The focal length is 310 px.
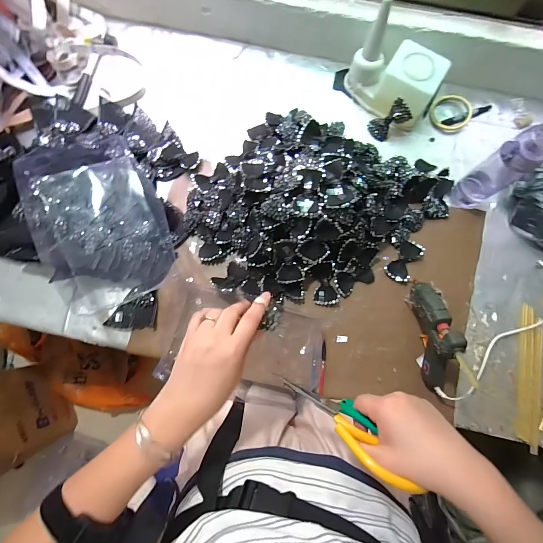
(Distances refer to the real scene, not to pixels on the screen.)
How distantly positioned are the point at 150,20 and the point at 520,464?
1.682m

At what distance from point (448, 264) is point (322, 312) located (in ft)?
1.015

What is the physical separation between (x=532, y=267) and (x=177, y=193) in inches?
31.75

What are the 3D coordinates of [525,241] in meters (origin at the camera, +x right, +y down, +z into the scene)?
(0.566, -0.068, 0.701)

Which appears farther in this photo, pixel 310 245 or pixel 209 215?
pixel 209 215

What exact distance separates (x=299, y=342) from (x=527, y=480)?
97.3cm

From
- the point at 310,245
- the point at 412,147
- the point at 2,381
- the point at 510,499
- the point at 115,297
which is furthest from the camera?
the point at 2,381

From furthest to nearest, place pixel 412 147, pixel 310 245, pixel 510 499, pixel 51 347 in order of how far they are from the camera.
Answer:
1. pixel 51 347
2. pixel 412 147
3. pixel 310 245
4. pixel 510 499

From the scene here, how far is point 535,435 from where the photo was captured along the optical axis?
630 mm

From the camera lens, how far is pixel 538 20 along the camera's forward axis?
2.226 feet

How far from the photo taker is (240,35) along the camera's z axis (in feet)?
2.600

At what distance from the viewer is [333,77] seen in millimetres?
783

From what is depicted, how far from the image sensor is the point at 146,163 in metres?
0.706

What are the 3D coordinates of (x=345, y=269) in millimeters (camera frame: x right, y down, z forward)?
(161, -4, 680)

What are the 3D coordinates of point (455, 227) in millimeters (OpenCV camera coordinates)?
(418, -101, 712)

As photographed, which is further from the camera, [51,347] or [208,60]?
[51,347]

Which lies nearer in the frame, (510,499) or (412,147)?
(510,499)

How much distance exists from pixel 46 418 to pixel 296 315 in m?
1.076

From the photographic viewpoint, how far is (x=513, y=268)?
27.33 inches

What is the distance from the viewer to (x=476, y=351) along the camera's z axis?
0.662 metres

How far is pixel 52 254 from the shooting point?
0.598 meters

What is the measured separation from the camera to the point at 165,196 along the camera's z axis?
28.42 inches

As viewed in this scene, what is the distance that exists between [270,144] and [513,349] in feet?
2.252
